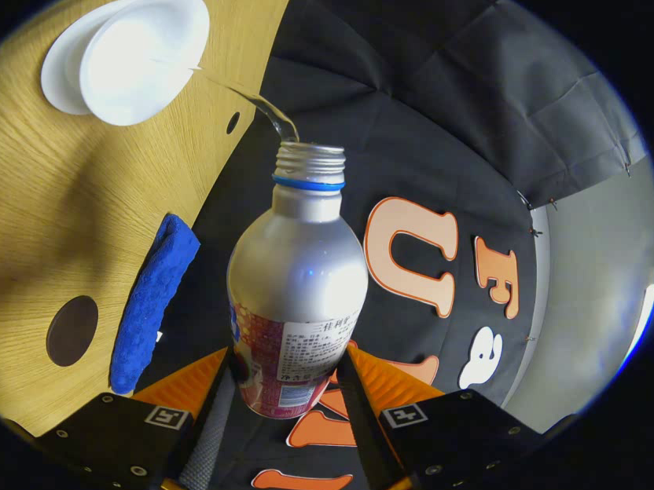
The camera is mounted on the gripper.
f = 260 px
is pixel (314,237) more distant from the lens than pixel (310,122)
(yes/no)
No
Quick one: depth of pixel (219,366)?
10cm
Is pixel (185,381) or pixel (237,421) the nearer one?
Pixel (185,381)
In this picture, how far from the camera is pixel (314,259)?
8cm
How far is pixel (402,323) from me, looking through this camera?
51cm
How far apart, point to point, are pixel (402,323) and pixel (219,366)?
48cm
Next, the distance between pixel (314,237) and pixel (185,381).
9cm
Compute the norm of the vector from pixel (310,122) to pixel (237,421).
75cm
